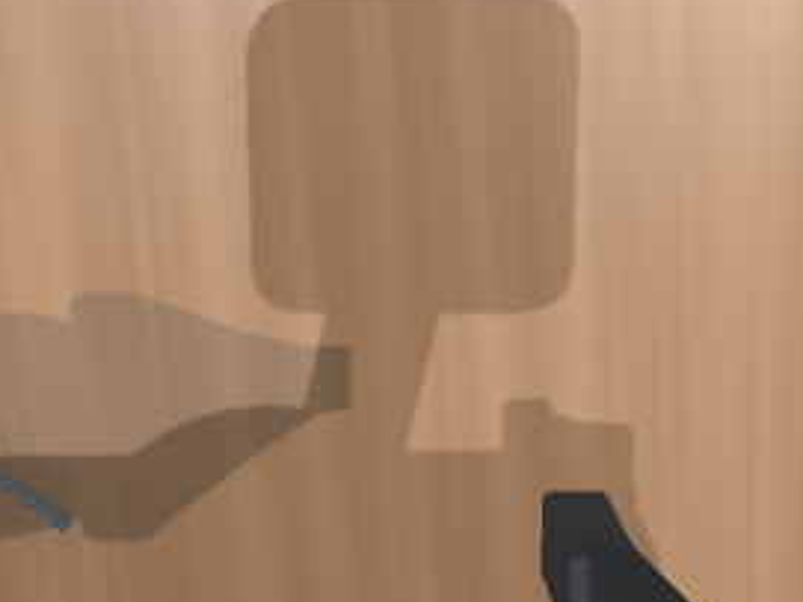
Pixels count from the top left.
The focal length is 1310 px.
<question>Which way is the spot at pixel [505, 597] from the hand, and how far along each of the hand's axes? In meters, please.</question>
<answer>Move the gripper 0.048 m right, 0.045 m down and 0.073 m forward.</answer>
<question>Please say if the bolt is on the left or right of the tool.</question>
<answer>Going by the photo, left.</answer>
<question>The spot at pixel [114, 375], left or right of the fingertips, and how much? In meters, please.</question>
<answer>About 0.019 m left, I think.</answer>
<question>how far do the fingers have to go forward to get to the bolt
In meters, please.</question>
<answer>Estimated 0.070 m.</answer>
<question>gripper pushed 0.03 m where it points... still short of the spot at pixel [114, 375]? Yes or no?</question>
<answer>Yes</answer>
